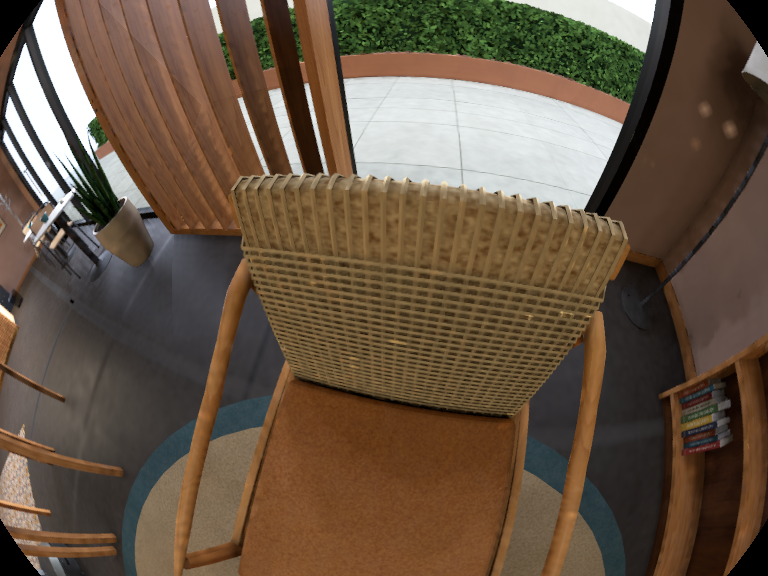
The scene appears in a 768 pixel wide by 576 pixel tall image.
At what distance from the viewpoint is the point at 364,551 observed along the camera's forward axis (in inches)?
13.37

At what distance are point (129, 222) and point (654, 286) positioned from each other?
11.089ft

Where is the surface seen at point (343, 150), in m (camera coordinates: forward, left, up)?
(1.005, 0.167, 0.566)

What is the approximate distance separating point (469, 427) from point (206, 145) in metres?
1.403

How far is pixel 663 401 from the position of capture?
2.318ft

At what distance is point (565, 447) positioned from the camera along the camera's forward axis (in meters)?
0.730

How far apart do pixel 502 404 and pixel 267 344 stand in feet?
3.065

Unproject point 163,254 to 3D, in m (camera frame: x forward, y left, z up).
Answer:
(1.440, 1.544, 0.235)

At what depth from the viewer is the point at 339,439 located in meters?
0.475

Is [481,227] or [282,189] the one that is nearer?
[481,227]

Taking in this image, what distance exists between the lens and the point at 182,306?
118.7cm

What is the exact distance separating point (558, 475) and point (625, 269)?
121.1 centimetres

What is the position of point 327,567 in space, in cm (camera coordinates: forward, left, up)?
(31.6, 11.1, -54.8)

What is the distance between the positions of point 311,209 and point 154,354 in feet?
4.654

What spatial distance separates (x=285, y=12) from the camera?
50.9cm

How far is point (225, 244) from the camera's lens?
141.3 centimetres

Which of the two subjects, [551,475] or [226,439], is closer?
[551,475]

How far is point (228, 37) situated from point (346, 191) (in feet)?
2.888

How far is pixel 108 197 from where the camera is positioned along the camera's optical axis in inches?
41.39

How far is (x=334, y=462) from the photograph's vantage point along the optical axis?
17.66 inches

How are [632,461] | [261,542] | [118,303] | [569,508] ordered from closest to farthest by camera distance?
1. [569,508]
2. [261,542]
3. [632,461]
4. [118,303]

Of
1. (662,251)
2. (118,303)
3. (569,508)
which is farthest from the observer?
(118,303)

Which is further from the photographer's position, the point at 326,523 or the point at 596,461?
the point at 596,461
